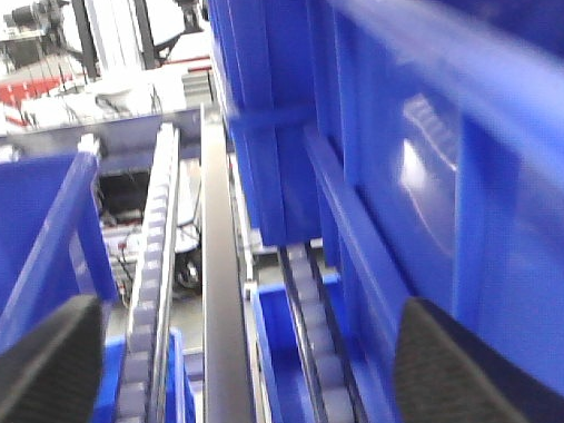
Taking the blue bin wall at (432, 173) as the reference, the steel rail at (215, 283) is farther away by 12.0 in.
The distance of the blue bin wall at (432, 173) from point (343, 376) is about 10.7 in.
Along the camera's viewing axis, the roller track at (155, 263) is 25.3 in out.
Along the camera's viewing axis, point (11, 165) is 20.0 in out.
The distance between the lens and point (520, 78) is 5.7 in.
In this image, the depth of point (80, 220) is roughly 19.1 in.
